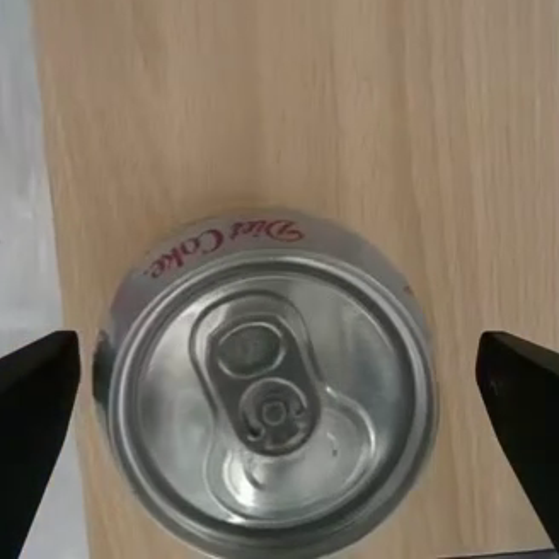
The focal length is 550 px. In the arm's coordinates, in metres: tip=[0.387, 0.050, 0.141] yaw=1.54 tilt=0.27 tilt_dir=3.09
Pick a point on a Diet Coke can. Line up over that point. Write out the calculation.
Diet Coke can: pixel (266, 379)
Going straight down, the gripper lands at: (274, 354)
Error right in the image ≈ -0.003 m
Error up in the image ≈ 0.001 m
Image right, in the arm's axes = (cos(yaw), sin(yaw)) = (cos(1.54), sin(1.54)) = (0.031, 1.000)
Image up, in the arm's axes = (-sin(yaw), cos(yaw)) = (-1.000, 0.031)
Move = error right × image right + error up × image up = -0.003 × (0.031, 1.000) + 0.001 × (-1.000, 0.031) = (-0.001, -0.003) m
Goal = tip + move = (0.387, 0.050) + (-0.001, -0.003) = (0.386, 0.047) m
Distance to move = √((-0.001)² + (-0.003)²) = 0.003 m
Lined up to begin with (within 0.02 m)? 0.003 < 0.02, so yes
